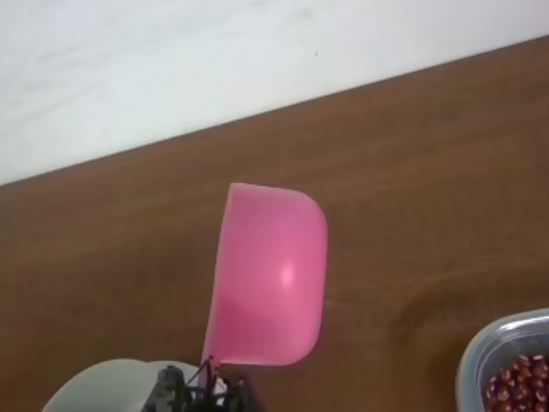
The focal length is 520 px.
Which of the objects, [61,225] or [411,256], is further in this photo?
[61,225]

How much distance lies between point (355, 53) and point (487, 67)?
0.124 m

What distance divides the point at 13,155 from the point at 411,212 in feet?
1.614

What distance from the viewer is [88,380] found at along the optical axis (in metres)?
0.339

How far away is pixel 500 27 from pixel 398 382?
34.9cm

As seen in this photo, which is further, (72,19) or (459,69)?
(459,69)

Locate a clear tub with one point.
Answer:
(476, 360)

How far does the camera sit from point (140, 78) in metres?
0.549

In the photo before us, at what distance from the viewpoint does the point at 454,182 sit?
44.9 cm

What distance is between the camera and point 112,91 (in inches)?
22.09

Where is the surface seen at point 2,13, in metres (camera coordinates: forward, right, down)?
(0.487, -0.272, -0.193)

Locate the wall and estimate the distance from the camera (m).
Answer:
(29, 32), 0.503 m

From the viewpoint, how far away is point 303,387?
14.90 inches

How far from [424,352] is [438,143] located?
19.5 cm

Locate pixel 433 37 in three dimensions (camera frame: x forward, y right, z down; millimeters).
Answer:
(519, 152, -163)

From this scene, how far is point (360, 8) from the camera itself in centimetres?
49.3

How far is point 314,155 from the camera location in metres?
0.519

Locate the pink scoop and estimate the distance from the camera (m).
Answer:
(266, 288), 0.100 m

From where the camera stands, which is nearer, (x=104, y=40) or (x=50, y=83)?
(x=104, y=40)

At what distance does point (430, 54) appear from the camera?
20.98 inches
